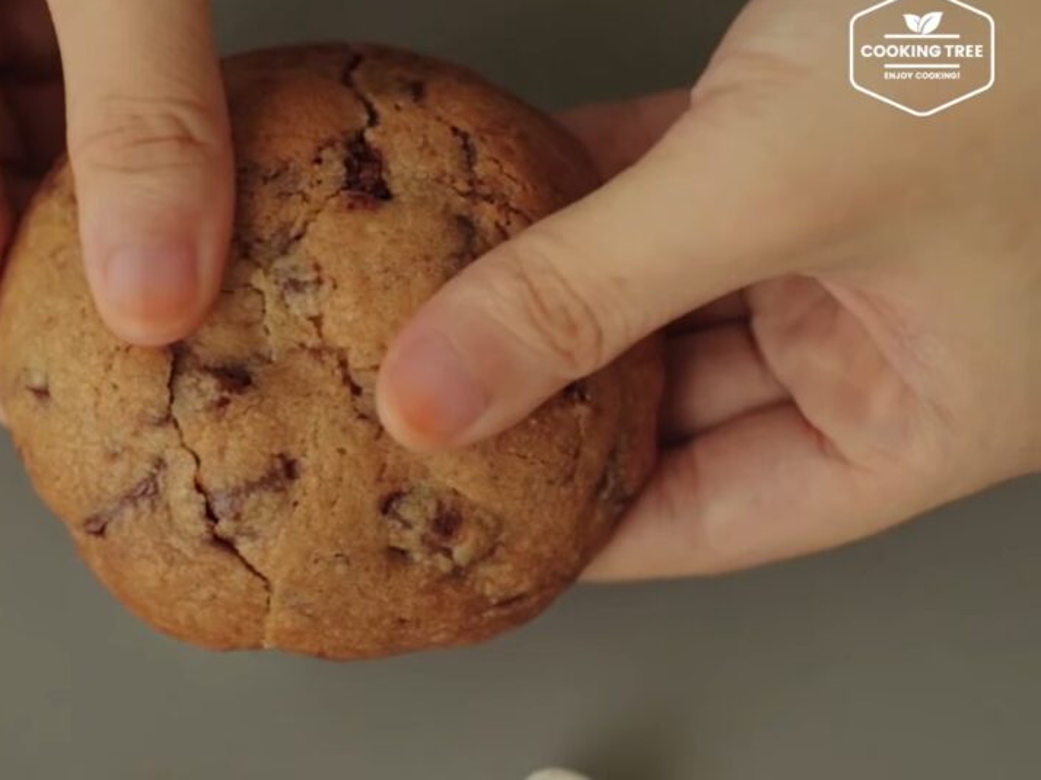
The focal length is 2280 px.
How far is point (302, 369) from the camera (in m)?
0.296
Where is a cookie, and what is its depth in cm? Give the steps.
Pixel: (295, 373)
Edges: (187, 639), (483, 82)
Apparent size = √((483 − 187)² + (639 − 82)²) = 631 px
Actual size ≈ 8.3 cm
Depth = focal length × actual size ÷ apparent size = 2280 × 8.3 ÷ 631 = 30.0 cm
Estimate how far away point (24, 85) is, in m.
0.381
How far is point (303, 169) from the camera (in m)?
0.303
